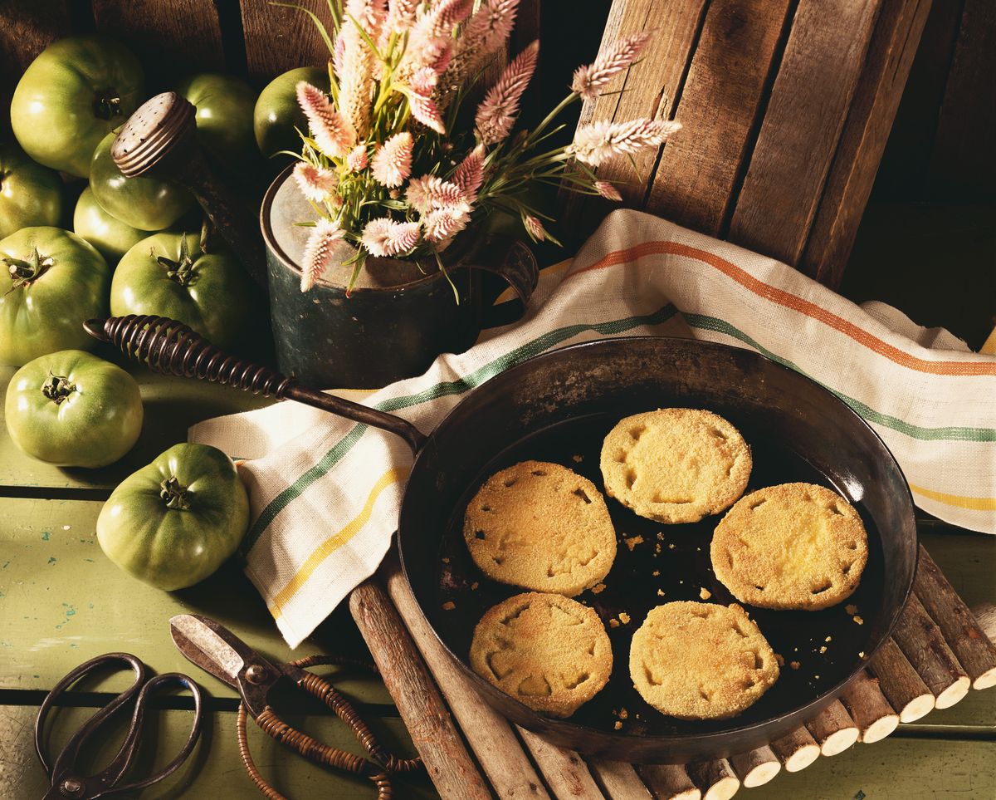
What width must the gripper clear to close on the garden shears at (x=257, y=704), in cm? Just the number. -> 7.1
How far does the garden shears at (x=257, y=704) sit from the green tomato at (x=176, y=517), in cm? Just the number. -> 11.4
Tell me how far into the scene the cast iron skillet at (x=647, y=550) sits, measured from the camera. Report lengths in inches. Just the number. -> 33.3
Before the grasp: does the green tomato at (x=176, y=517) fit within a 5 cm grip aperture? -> no
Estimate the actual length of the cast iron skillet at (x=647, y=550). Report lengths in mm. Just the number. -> 488
